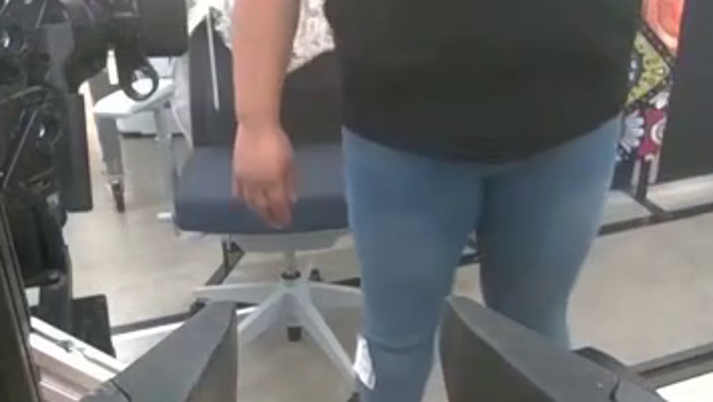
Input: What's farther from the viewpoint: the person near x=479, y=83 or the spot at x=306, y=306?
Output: The spot at x=306, y=306
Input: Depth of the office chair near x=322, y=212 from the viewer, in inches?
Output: Approximately 52.3 inches
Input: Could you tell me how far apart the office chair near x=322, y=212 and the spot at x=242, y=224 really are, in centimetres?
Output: Approximately 16.5 centimetres
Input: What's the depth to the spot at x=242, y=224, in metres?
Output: Approximately 1.309 metres
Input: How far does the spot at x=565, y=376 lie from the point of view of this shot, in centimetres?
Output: Approximately 7.8 centimetres
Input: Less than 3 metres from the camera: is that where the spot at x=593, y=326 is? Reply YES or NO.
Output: YES
